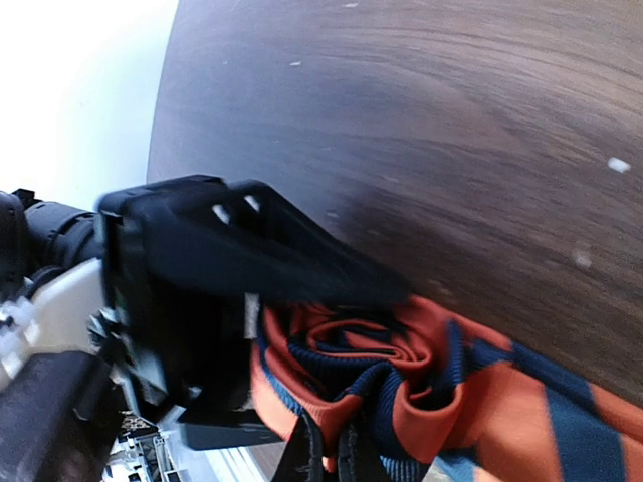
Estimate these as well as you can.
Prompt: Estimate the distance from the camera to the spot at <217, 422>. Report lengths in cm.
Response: 11.2

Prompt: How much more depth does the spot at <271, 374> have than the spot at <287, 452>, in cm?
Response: 2.5

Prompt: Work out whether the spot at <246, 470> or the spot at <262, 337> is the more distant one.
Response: spot at <246, 470>

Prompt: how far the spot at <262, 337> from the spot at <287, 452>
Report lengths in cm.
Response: 4.0

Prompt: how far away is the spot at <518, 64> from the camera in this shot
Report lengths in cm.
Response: 8.0

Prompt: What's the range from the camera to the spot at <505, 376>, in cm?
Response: 8.1

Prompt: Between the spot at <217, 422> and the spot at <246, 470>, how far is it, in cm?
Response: 19.2

